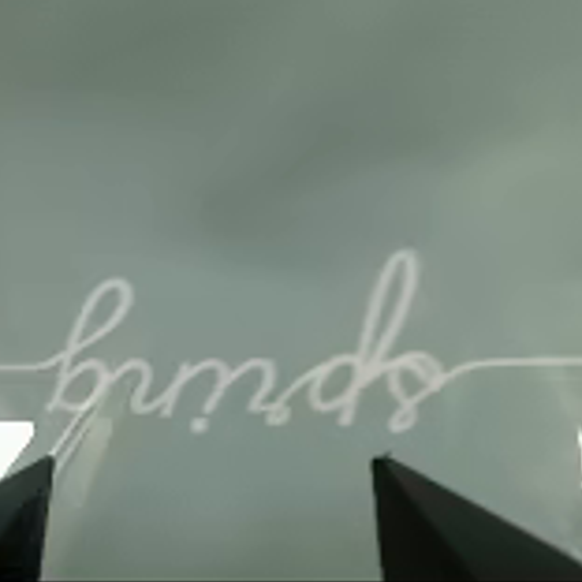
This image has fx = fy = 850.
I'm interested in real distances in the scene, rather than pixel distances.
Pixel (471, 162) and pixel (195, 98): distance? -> Roughly 6.1 centimetres in a straight line.
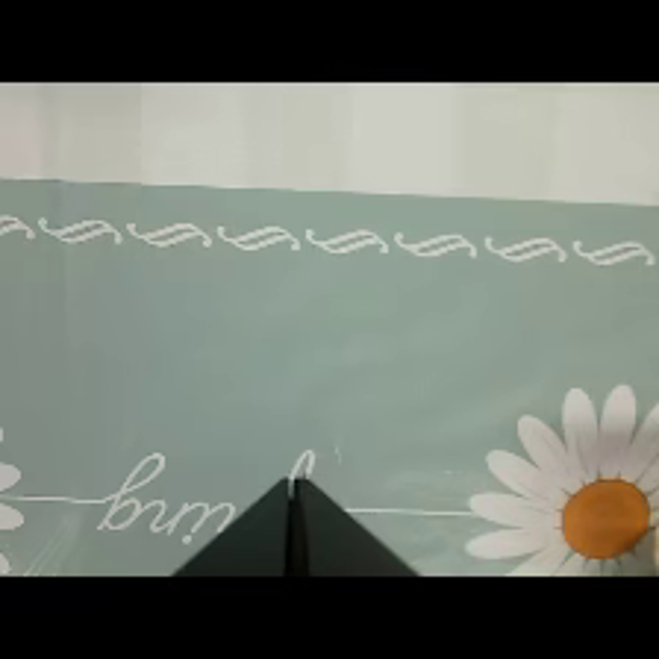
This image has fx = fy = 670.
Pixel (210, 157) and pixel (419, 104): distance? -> Roughly 8.5 centimetres in a straight line.
